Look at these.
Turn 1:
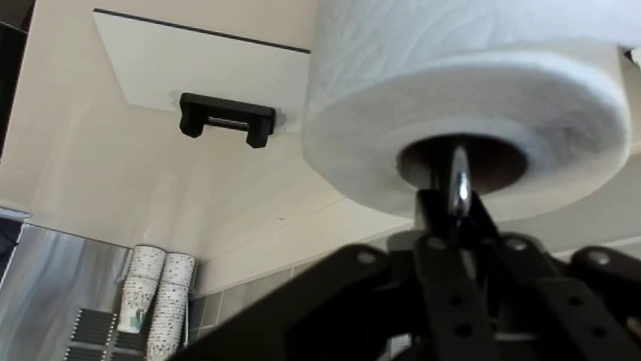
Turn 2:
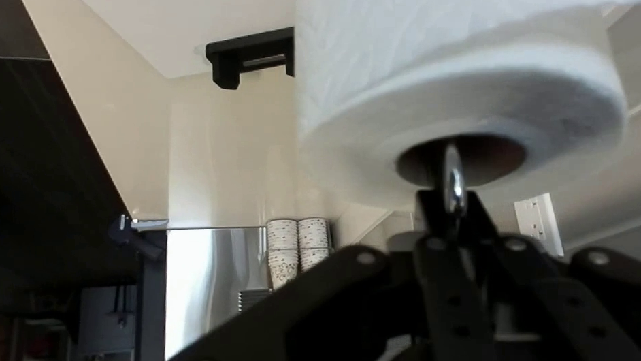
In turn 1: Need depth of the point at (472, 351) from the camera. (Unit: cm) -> 8.0 cm
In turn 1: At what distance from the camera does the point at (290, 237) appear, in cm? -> 117.9 cm
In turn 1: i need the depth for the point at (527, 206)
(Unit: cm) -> 18.5 cm
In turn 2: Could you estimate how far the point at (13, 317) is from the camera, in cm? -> 576.4 cm
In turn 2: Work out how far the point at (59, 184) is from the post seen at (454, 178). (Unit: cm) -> 369.3 cm
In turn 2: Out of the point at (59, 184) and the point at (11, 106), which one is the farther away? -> the point at (59, 184)
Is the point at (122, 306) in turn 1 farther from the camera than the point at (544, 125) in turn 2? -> yes
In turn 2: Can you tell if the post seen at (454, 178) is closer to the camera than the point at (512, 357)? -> no
